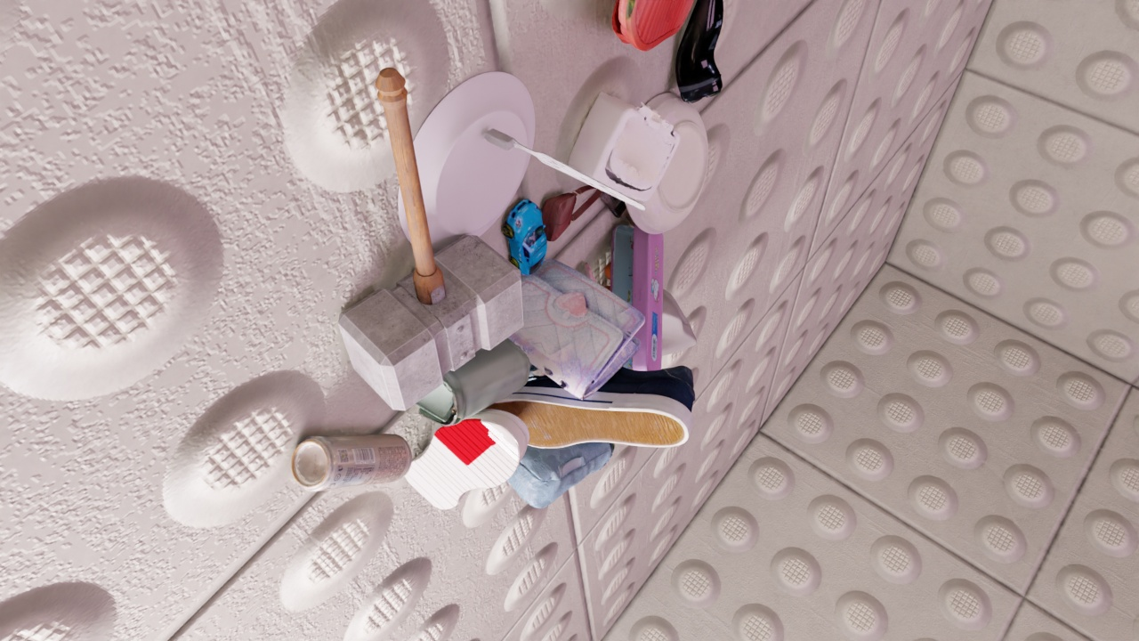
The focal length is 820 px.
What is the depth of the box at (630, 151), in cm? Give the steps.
Edge pixels: (582, 125), (667, 170)
Real span across the line of sight ≈ 10.9 cm
Span in pixels = √((667 - 582)² + (170 - 125)²) = 96 px
Depth = focal length × real span / span in pixels = 820 × 10.9 / 96 = 93.1 cm
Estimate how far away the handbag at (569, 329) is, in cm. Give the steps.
Edge pixels: (522, 277), (632, 356)
Real span across the line of sight ≈ 15.9 cm
Span in pixels = √((632 - 522)² + (356 - 277)²) = 135 px
Depth = focal length × real span / span in pixels = 820 × 15.9 / 135 = 96.6 cm
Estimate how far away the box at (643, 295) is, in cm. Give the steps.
Edge pixels: (637, 227), (637, 370)
Real span across the line of sight ≈ 19.4 cm
Span in pixels = 370 - 227 = 143 px
Depth = focal length × real span / span in pixels = 820 × 19.4 / 143 = 111.2 cm
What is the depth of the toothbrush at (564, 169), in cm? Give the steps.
Edge pixels: (484, 131), (642, 210)
Real span across the line of sight ≈ 15.4 cm
Span in pixels = √((642 - 484)² + (210 - 131)²) = 177 px
Depth = focal length × real span / span in pixels = 820 × 15.4 / 177 = 71.3 cm
